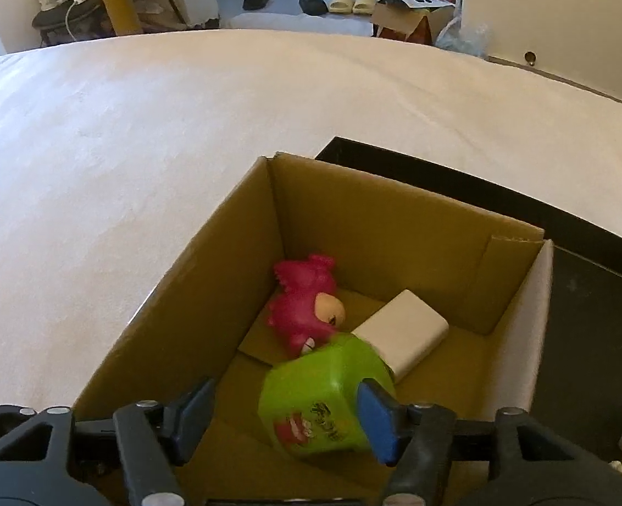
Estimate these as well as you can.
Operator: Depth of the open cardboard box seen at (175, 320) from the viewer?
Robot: Somewhere near 17.0 cm.
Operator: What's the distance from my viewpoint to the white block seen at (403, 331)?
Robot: The white block seen at (403, 331) sits about 21.0 cm away.
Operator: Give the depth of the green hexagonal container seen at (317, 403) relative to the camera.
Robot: It's about 14.8 cm away.
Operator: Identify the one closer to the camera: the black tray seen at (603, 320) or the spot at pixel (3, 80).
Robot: the black tray seen at (603, 320)
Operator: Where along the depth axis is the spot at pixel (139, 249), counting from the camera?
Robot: 29.7 cm.
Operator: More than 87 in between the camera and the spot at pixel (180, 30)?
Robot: No.
